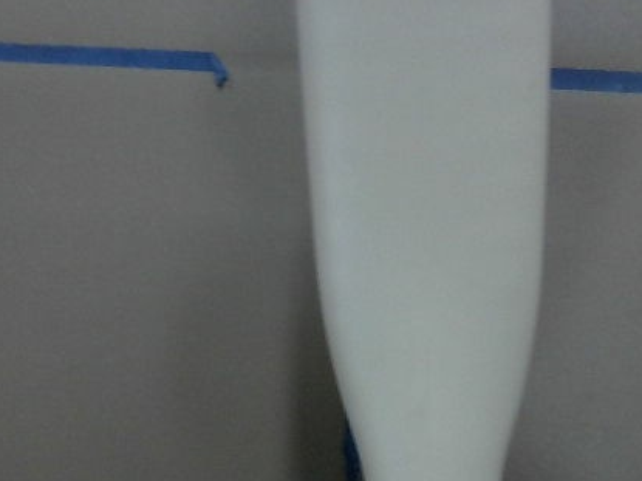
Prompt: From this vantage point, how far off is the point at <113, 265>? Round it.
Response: 0.39 metres

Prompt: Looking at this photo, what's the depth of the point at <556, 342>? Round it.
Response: 0.35 metres

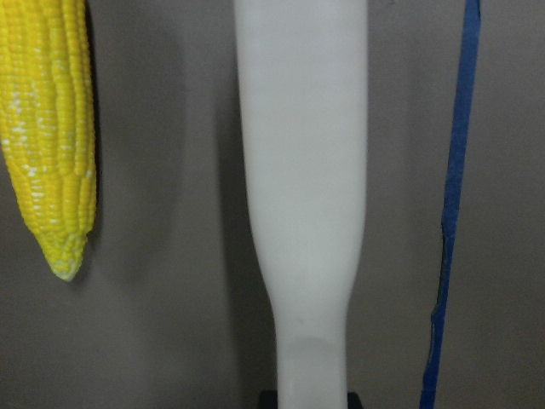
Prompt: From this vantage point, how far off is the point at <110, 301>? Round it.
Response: 0.27 metres

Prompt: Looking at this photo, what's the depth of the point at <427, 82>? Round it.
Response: 0.23 metres

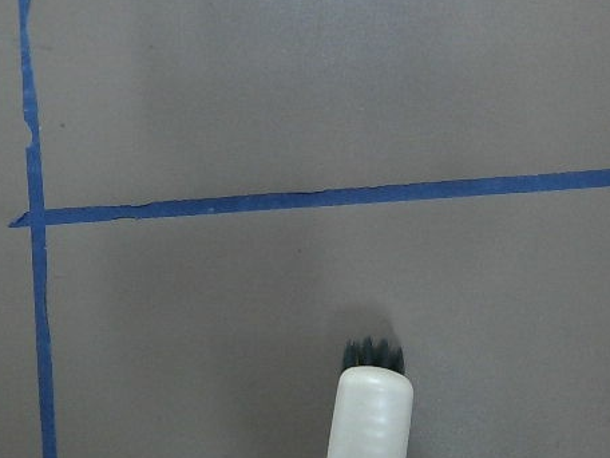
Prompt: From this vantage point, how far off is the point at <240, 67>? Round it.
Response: 0.38 metres

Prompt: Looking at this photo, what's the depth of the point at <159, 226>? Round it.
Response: 0.38 metres

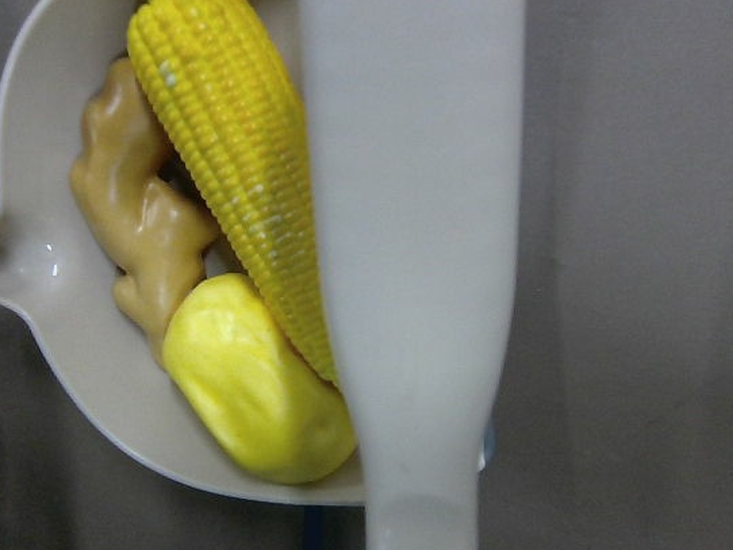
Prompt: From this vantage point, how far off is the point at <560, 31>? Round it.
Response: 0.25 metres

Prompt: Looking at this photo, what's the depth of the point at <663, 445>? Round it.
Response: 0.28 metres

